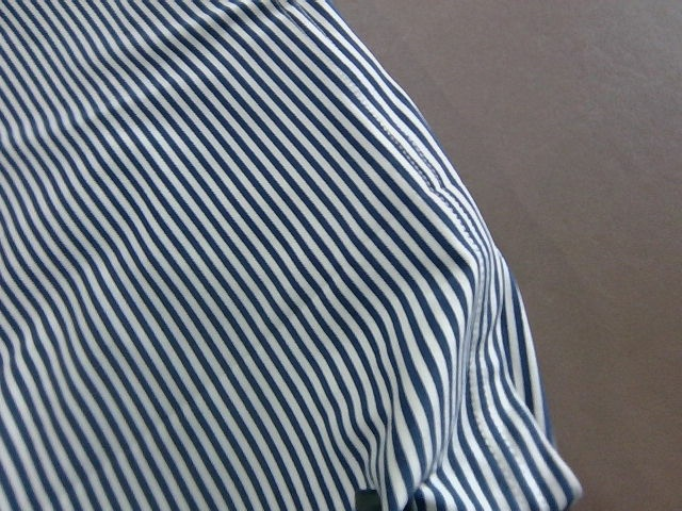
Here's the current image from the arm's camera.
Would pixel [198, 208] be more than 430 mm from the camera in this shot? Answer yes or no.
no

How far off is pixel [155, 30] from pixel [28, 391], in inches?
7.2 in

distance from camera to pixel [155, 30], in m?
0.255 m

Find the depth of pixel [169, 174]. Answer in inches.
8.9 in

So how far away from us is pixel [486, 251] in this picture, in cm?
19.7 cm

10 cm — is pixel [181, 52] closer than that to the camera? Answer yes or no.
no

